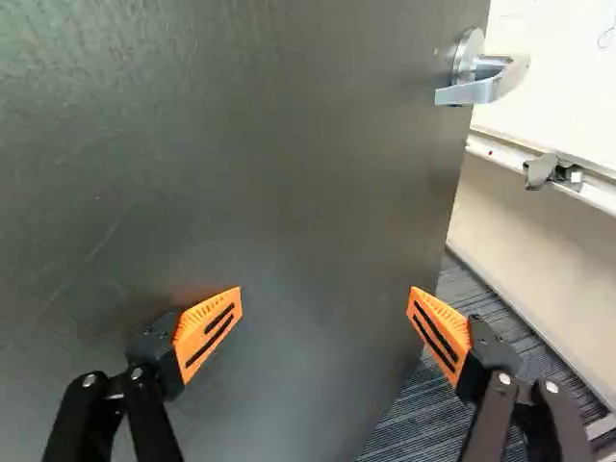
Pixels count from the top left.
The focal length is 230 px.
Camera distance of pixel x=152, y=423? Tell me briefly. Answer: Seen from the camera, pixel x=152, y=423 lies at a depth of 0.083 m.
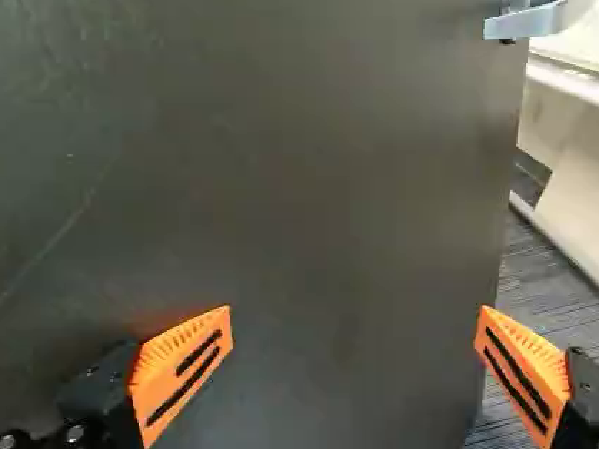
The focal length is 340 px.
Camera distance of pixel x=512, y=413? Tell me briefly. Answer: Seen from the camera, pixel x=512, y=413 lies at a depth of 0.876 m.
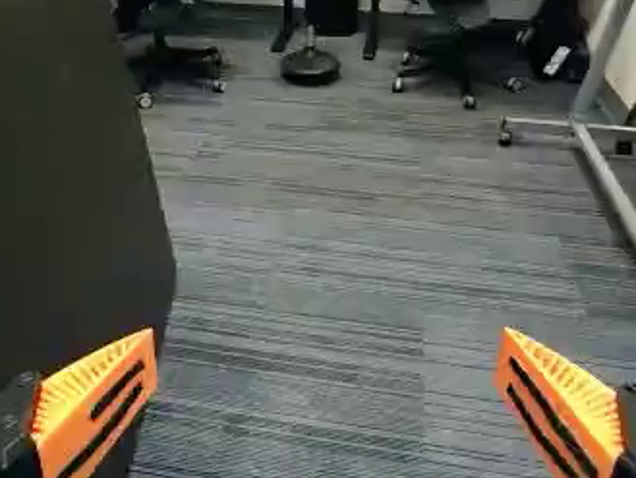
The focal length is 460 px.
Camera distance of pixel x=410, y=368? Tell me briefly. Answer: Seen from the camera, pixel x=410, y=368 lies at a depth of 1.161 m.
